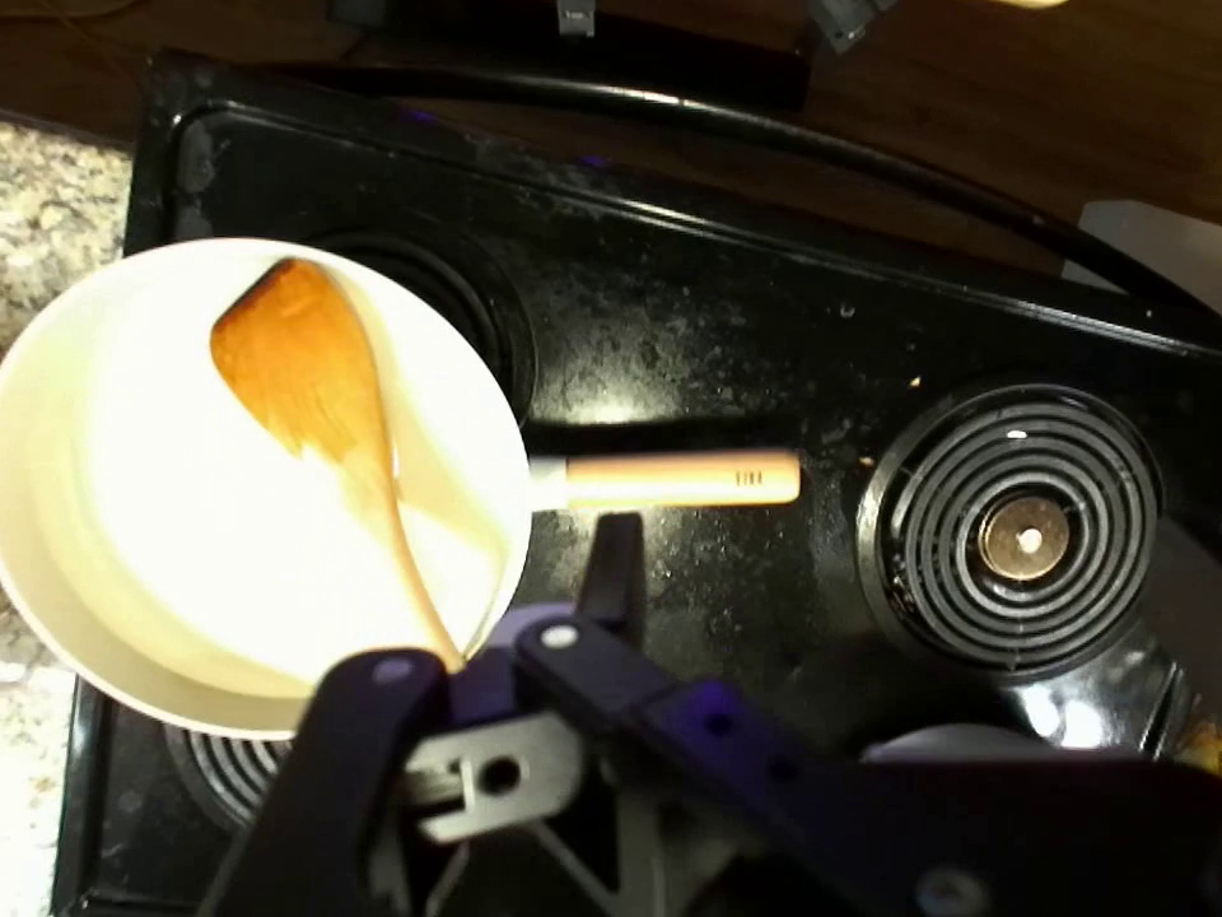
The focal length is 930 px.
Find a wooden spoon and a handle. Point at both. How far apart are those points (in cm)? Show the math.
Wooden spoon: at (290, 345), depth ≈ 53.3 cm
Handle: at (737, 475), depth ≈ 56.2 cm
Difference in the image plane ≈ 26.6 cm
Depth difference = 56.2 − 53.3 = 2.9 cm
Total distance = √(difference in the image plane² + depth difference²) = √(26.6² + 2.9²) = 26.8 cm
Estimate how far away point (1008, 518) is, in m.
0.632
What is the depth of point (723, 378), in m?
0.606
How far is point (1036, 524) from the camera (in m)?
0.636
